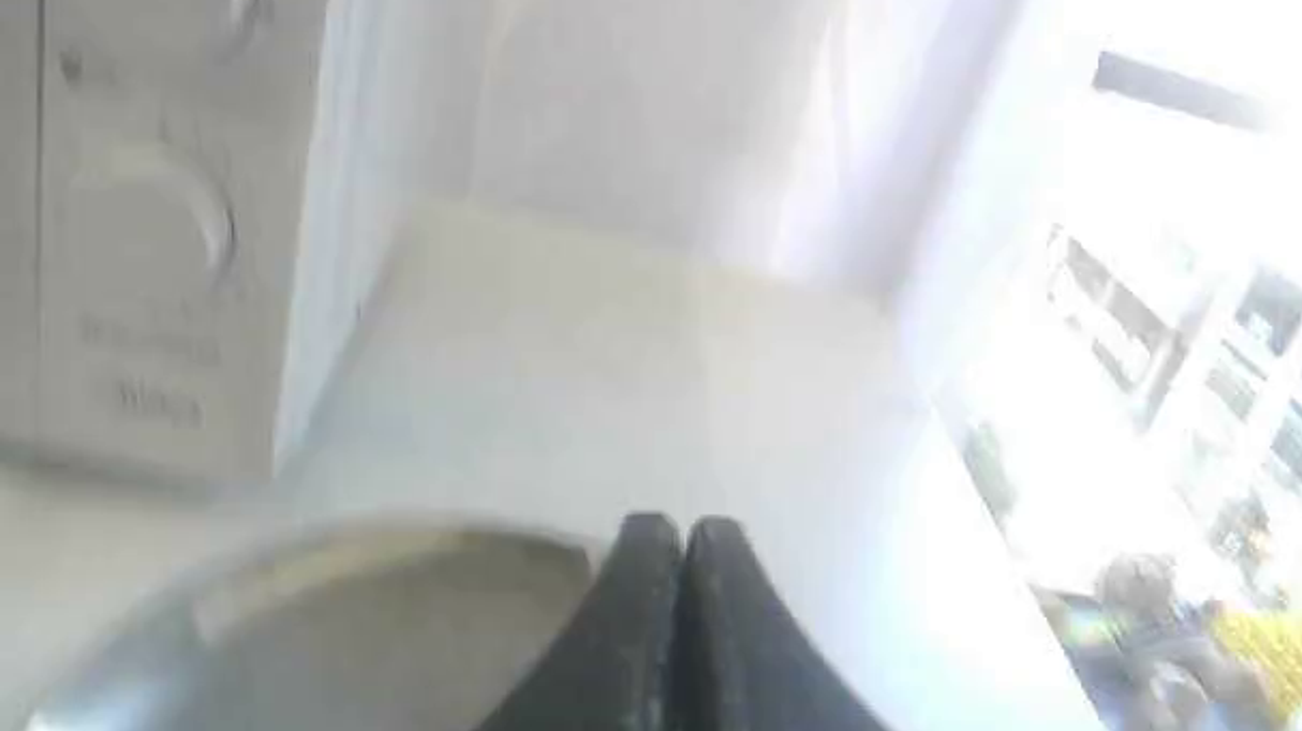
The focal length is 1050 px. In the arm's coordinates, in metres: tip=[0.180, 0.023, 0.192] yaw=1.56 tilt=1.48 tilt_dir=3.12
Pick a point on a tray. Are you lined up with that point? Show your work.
Tray: pixel (256, 706)
Where the gripper would land if lowered straight down: below the image
Gap right in the image ≈ -0.089 m
Gap up in the image ≈ 0.141 m
Image right, in the arm's axes = (cos(yaw), sin(yaw)) = (cos(1.56), sin(1.56)) = (0.011, 1.000)
Image up, in the arm's axes = (-sin(yaw), cos(yaw)) = (-1.000, 0.011)
Move = gap right · image right + gap up · image up = -0.089 · (0.011, 1.000) + 0.141 · (-1.000, 0.011) = (-0.142, -0.087) m
Target = tip + move = (0.180, 0.023) + (-0.142, -0.087) = (0.038, -0.064) m
Length of the move = √((-0.142)² + (-0.087)²) = 0.167 m
Lined up (within 0.02 m)? 0.167 ≥ 0.02, so no
